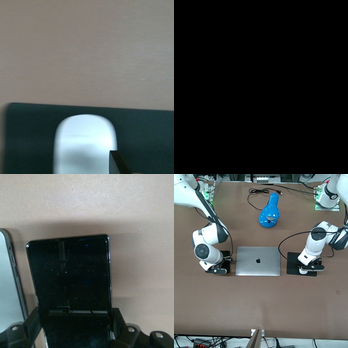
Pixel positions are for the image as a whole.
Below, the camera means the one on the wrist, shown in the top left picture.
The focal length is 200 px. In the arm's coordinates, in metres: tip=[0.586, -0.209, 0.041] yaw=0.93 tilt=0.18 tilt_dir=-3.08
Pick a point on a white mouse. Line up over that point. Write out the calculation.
White mouse: at (83, 154)
Where the gripper would land: (58, 141)
Gap right in the picture: about 0.025 m
Gap up in the picture: about -0.012 m
Picture right, in the arm's axes = (cos(yaw), sin(yaw)) = (cos(0.93), sin(0.93)) = (0.598, 0.802)
Picture up, in the arm's axes = (-sin(yaw), cos(yaw)) = (-0.802, 0.598)
Move = gap right * picture right + gap up * picture up = 0.025 * (0.598, 0.802) + (-0.012) * (-0.802, 0.598) = (0.025, 0.013) m
New position = tip + move = (0.586, -0.209) + (0.025, 0.013) = (0.611, -0.196) m
Distance to move = sqrt(0.025^2 + 0.013^2) = 0.028 m
Lined up already (within 0.02 m)? 0.028 >= 0.02, so no
